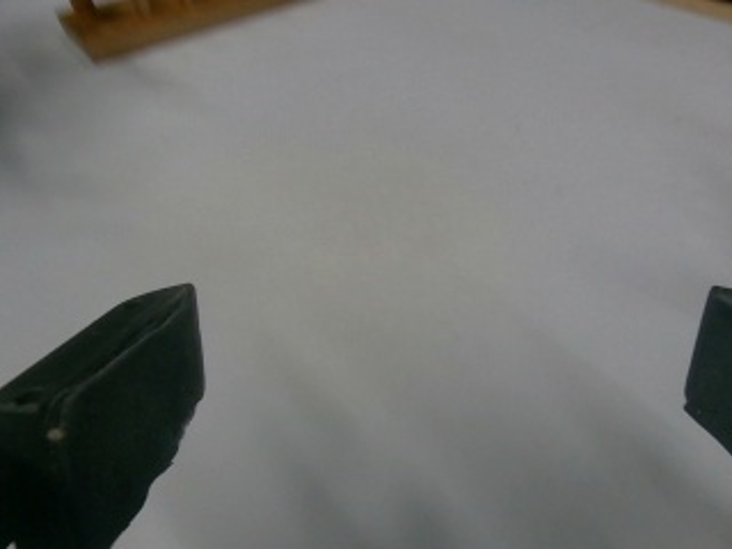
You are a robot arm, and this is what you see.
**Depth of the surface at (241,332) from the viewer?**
18.5cm.

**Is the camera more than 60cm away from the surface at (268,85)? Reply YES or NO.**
NO.

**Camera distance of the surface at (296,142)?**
26.8cm.

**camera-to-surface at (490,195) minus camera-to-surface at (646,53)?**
-8.6cm.

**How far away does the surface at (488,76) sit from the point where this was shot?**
30.5cm.

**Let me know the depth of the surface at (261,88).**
30.9cm.

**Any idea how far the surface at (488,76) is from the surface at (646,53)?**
11.1cm.

